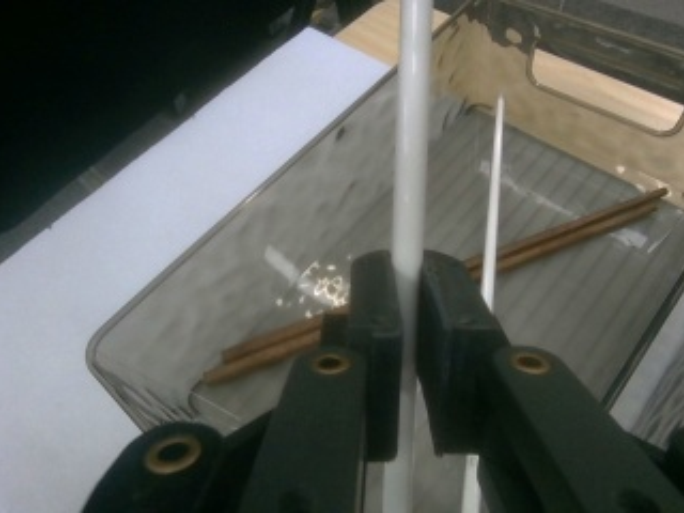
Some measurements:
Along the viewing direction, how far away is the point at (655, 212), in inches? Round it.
Around 10 inches.
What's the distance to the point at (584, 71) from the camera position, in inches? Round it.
9 inches.
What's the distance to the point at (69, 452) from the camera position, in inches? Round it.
The depth is 9 inches.
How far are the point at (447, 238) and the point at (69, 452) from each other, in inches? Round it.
Estimated: 9 inches.
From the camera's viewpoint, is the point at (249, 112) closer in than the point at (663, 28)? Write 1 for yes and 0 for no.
1
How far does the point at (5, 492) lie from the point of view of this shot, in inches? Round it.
Looks like 9 inches.
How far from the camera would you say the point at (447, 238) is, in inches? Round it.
Maybe 10 inches.
